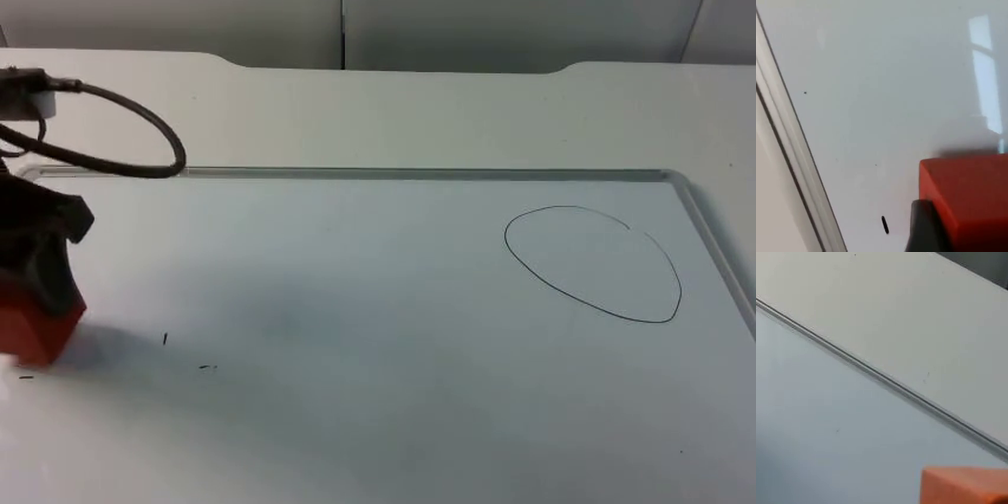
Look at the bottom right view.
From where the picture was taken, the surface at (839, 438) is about 569 millimetres away.
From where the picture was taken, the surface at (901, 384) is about 615 millimetres away.
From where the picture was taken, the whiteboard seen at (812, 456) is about 554 millimetres away.
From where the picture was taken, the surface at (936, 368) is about 638 millimetres away.
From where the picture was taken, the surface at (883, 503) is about 532 millimetres away.
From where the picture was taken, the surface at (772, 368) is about 613 millimetres away.
